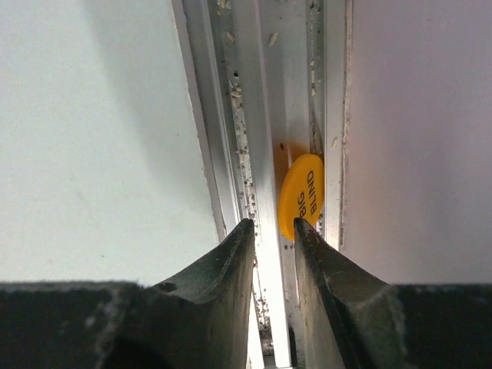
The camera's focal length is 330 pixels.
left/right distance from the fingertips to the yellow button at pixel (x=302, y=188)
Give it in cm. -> 1.5 centimeters to the right
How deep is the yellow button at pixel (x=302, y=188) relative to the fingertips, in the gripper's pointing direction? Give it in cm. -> 2.7 centimeters
